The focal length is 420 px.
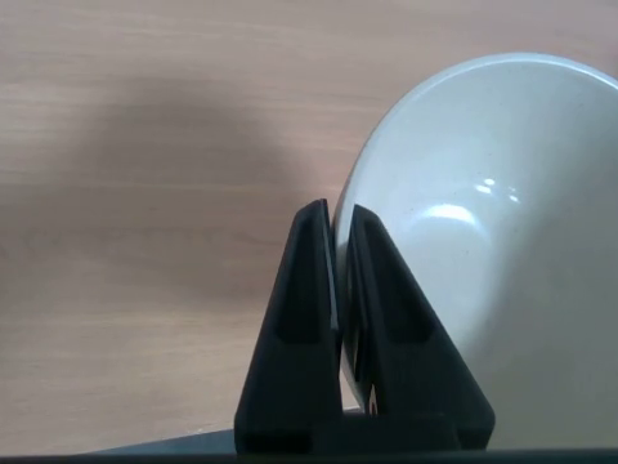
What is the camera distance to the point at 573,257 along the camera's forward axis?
0.18 metres

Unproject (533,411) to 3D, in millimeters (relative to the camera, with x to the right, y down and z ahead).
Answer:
(87, 69, 162)

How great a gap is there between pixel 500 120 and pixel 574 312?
3.39 inches

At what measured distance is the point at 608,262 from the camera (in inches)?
6.71

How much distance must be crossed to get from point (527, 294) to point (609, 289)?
3.0 cm

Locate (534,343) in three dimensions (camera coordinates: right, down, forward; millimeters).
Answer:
(95, 47, 177)

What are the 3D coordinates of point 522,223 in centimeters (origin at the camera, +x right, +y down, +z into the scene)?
(9.2, -0.4, 18.3)

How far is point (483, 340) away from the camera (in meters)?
0.18

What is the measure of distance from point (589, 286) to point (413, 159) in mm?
93

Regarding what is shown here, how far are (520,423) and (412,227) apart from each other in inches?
3.33

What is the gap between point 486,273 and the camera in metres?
0.18

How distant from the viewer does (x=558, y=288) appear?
180mm

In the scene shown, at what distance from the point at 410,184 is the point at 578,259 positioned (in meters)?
0.08

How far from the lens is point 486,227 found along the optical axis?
0.605ft

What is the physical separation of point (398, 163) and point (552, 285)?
0.09 metres

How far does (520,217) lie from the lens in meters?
0.18

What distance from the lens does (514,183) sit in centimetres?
17.8

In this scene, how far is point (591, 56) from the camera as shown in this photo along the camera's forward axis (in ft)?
1.44
